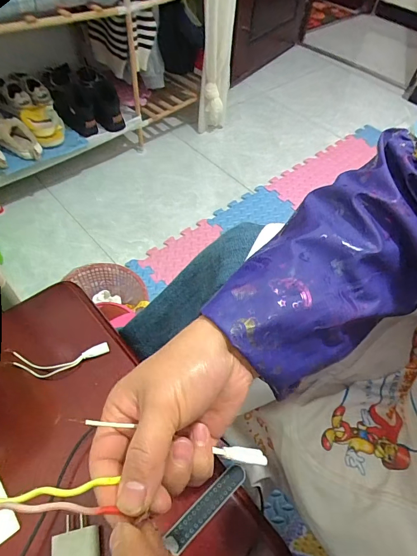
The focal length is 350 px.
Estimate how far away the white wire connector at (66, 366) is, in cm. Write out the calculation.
Opposite edges: (12, 362), (108, 352)
Real span ≈ 11.9 cm
Apparent span = √((108 − 12)² + (362 − 352)²) = 97 px
Depth = focal length × real span ÷ apparent span = 350 × 11.9 ÷ 97 = 42.9 cm
